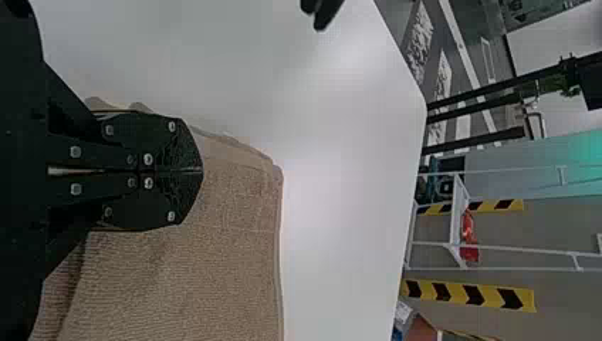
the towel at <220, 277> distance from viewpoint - 25.6 centimeters.
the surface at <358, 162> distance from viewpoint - 50.0 centimeters.
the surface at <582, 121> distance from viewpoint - 534.6 centimeters.
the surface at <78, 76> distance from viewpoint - 22.3 centimeters.
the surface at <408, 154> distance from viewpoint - 65.8 centimeters.
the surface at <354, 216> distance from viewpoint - 46.6 centimeters.
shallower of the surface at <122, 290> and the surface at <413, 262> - The surface at <122, 290>.
